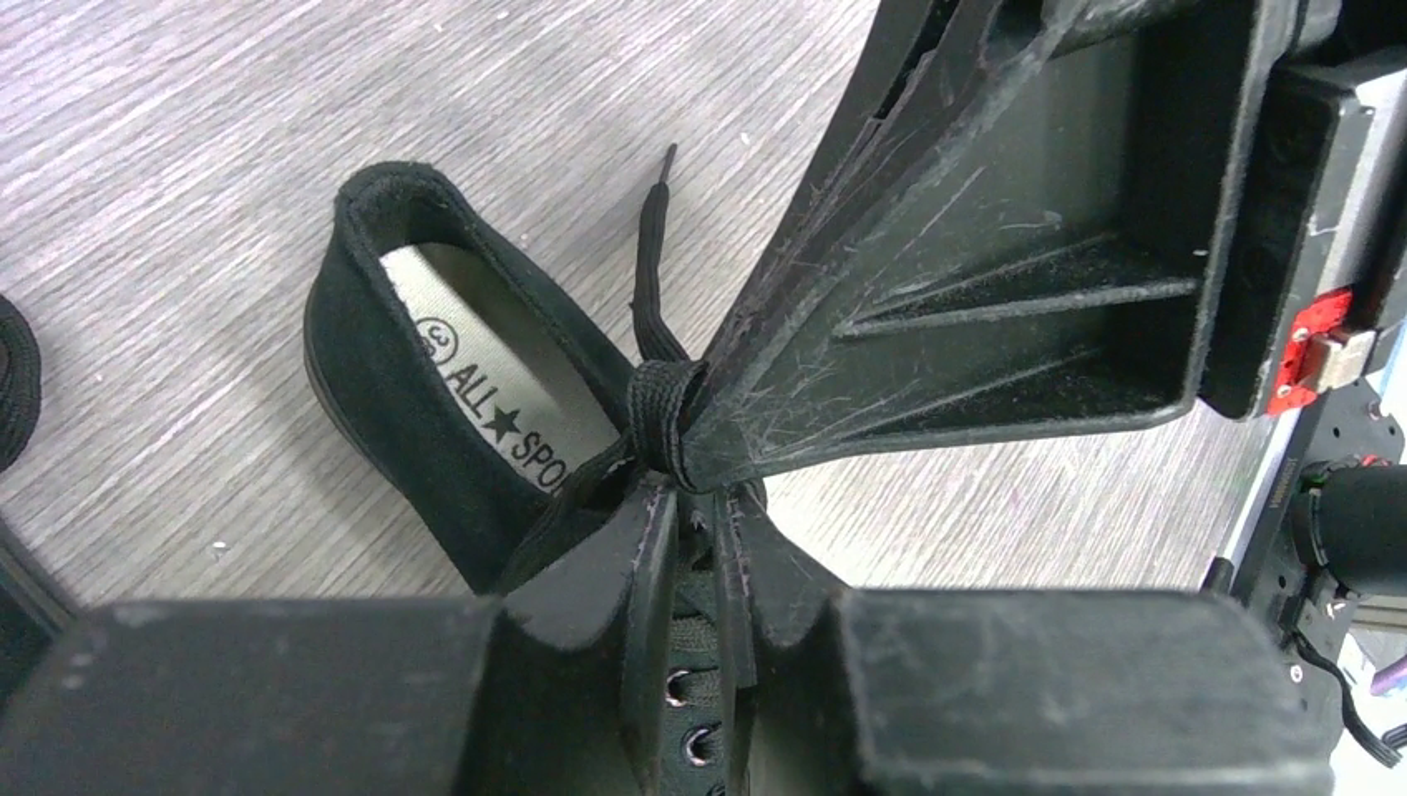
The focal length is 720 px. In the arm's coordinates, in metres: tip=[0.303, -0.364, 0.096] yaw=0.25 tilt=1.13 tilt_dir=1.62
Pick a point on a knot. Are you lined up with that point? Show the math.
Knot: pixel (661, 388)
Spot straight below the gripper: (591, 510)
Offset right in the picture ≈ -0.016 m (measured parallel to the ground, though from here the point appears right of the landing spot)
Offset up in the picture ≈ 0.013 m
Picture right, in the arm's axes = (cos(yaw), sin(yaw)) = (cos(0.25), sin(0.25)) = (0.969, 0.247)
Picture up, in the arm's axes = (-sin(yaw), cos(yaw)) = (-0.247, 0.969)
Move = offset right · picture right + offset up · picture up = -0.016 · (0.969, 0.247) + 0.013 · (-0.247, 0.969) = (-0.019, 0.009) m
Target = tip + move = (0.303, -0.364) + (-0.019, 0.009) = (0.284, -0.355) m
Distance to move = √((-0.019)² + 0.009²) = 0.021 m
Lined up (within 0.02 m)? 0.021 ≥ 0.02, so no
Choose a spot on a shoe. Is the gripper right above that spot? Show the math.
Shoe: pixel (495, 405)
Spot straight below the gripper: (591, 510)
Offset right in the picture ≈ -0.032 m
Offset up in the picture ≈ 0.027 m
Picture right, in the arm's axes = (cos(yaw), sin(yaw)) = (cos(0.25), sin(0.25)) = (0.969, 0.247)
Picture up, in the arm's axes = (-sin(yaw), cos(yaw)) = (-0.247, 0.969)
Move = offset right · picture right + offset up · picture up = -0.032 · (0.969, 0.247) + 0.027 · (-0.247, 0.969) = (-0.038, 0.018) m
Target = tip + move = (0.303, -0.364) + (-0.038, 0.018) = (0.265, -0.346) m
Distance to move = √((-0.038)² + 0.018²) = 0.042 m
Lined up (within 0.02 m)? 0.042 ≥ 0.02, so no
